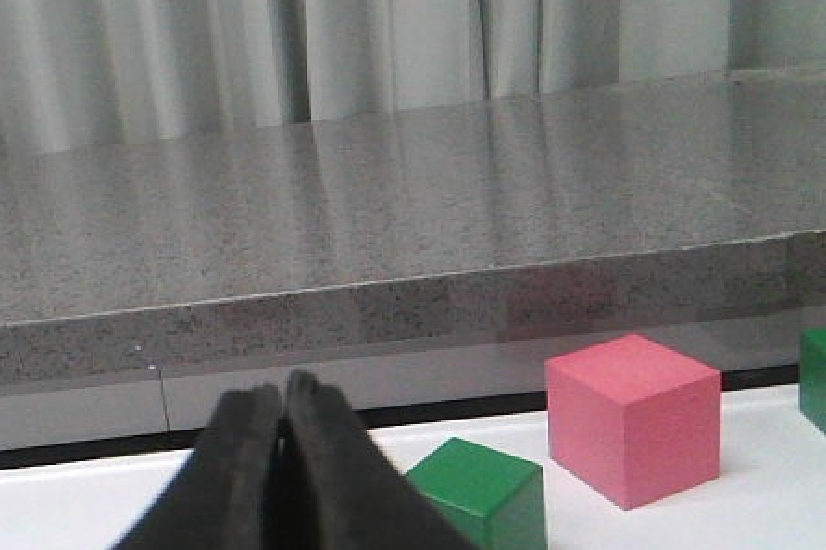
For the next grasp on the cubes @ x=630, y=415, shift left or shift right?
right
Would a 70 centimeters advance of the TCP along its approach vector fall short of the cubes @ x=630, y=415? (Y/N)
N
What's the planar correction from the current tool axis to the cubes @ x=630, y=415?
17.4 centimeters to the right, 16.3 centimeters down
